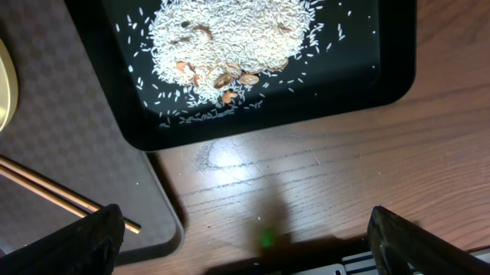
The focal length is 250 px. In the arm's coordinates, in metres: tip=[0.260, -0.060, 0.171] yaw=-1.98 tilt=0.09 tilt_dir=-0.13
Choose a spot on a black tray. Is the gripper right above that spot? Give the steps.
Black tray: at (360, 76)
Spot straight below the gripper: (247, 111)
Error right in the image ≈ 0.112 m
Error up in the image ≈ 0.038 m
Image right, in the arm's axes = (cos(yaw), sin(yaw)) = (cos(-1.98), sin(-1.98)) = (-0.398, -0.917)
Image up, in the arm's axes = (-sin(yaw), cos(yaw)) = (0.917, -0.398)
Move = error right * image right + error up * image up = 0.112 * (-0.398, -0.917) + 0.038 * (0.917, -0.398) = (-0.010, -0.118) m
Target = tip + move = (0.260, -0.060) + (-0.010, -0.118) = (0.250, -0.178) m
Distance to move = sqrt((-0.010)^2 + (-0.118)^2) = 0.118 m
Lined up (within 0.02 m)? 0.118 >= 0.02, so no
